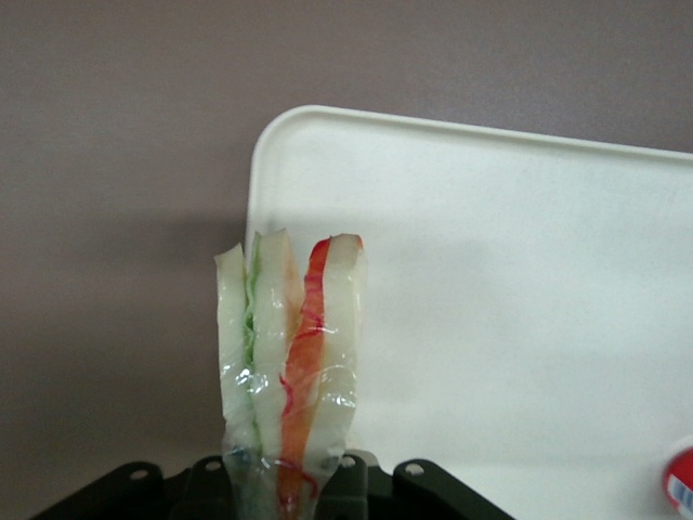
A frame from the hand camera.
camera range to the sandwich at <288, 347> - 0.157 metres
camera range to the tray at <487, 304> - 0.247 metres
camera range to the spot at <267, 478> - 0.140 metres
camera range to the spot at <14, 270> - 0.266 metres
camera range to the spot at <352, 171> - 0.238 metres
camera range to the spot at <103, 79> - 0.240 metres
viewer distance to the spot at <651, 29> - 0.217 metres
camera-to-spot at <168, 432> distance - 0.282 metres
